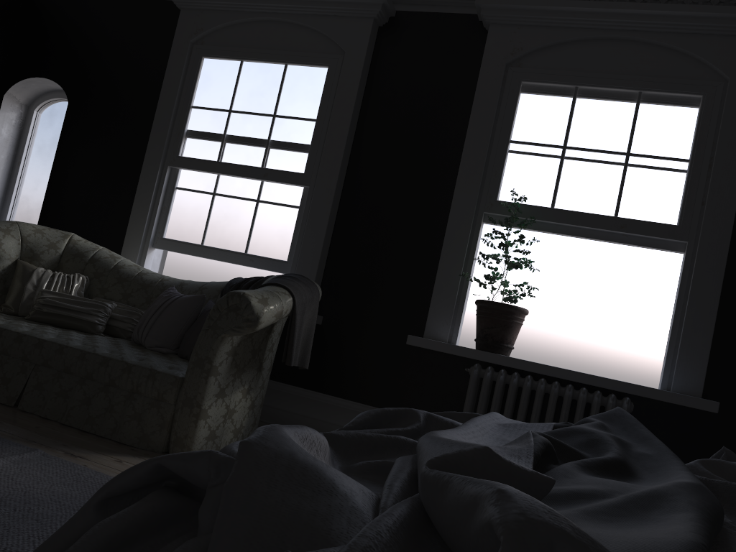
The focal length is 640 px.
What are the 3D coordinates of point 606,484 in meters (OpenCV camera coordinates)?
(0.40, 0.33, 1.08)

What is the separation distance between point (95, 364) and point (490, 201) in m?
2.85

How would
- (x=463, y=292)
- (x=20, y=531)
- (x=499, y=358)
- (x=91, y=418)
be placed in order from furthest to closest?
(x=463, y=292) > (x=499, y=358) > (x=91, y=418) > (x=20, y=531)

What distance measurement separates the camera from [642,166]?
4369 mm

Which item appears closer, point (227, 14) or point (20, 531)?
point (20, 531)

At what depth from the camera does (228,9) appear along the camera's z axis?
5501 mm

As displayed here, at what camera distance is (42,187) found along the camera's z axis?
6508mm

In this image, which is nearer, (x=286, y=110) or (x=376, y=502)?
(x=376, y=502)

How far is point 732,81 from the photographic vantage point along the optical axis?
166 inches

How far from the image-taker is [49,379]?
146 inches

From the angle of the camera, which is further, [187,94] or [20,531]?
[187,94]

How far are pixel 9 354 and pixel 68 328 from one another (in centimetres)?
53

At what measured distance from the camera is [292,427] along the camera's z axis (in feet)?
2.87

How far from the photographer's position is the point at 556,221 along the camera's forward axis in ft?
14.7

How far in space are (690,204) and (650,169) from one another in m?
0.36

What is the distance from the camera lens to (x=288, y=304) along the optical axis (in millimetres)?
3600

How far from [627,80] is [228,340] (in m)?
3.26

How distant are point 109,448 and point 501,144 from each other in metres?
3.27

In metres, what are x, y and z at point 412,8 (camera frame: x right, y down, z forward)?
(0.36, -2.26, 5.14)

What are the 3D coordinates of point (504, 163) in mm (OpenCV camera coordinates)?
(998, -912, 4643)

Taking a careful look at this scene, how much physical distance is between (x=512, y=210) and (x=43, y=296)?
334cm

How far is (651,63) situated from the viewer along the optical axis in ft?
14.5

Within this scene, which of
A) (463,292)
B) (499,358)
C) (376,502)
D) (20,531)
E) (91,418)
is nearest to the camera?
(376,502)
